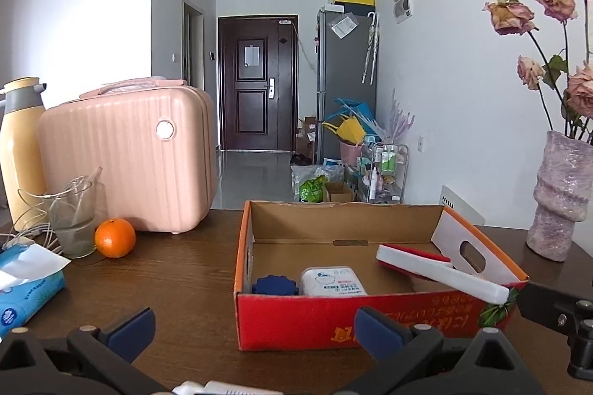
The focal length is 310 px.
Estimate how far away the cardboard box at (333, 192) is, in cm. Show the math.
True size: about 23.1 cm
Opposite edges: (323, 192), (353, 192)
Size in the image = 353 - 323 = 30 px
Distance from the camera = focal length * true size / size in the image = 310 * 23.1 / 30 = 238.7 cm
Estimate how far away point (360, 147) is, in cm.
223.3
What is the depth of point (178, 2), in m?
2.583
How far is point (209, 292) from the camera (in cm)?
37.6
